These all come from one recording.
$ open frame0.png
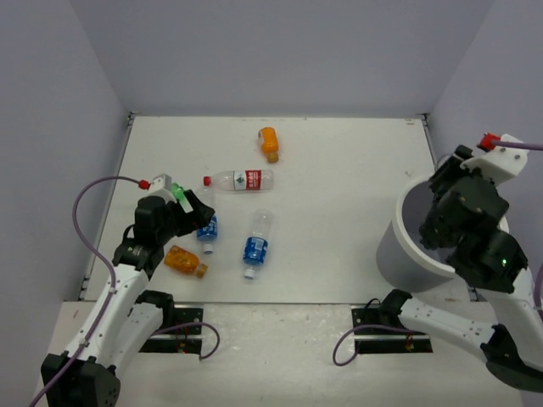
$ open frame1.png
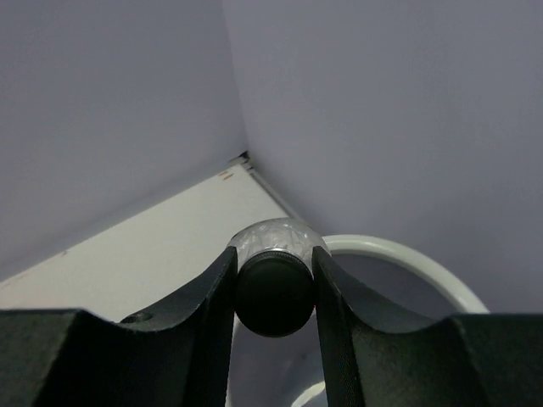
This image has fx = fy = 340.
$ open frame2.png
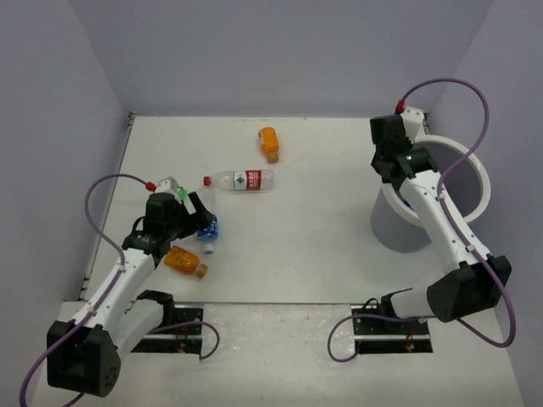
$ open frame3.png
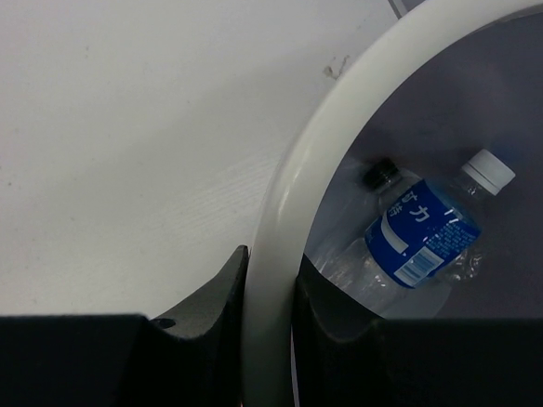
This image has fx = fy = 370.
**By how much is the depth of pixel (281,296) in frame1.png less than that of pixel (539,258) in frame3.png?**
0.076 m

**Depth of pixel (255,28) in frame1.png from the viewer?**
Around 0.588 m

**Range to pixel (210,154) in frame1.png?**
Around 0.841 m

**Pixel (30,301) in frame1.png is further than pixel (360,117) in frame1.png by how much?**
Around 0.183 m

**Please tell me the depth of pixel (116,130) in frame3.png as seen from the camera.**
Around 0.385 m

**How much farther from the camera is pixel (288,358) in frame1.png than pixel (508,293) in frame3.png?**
0.312 m

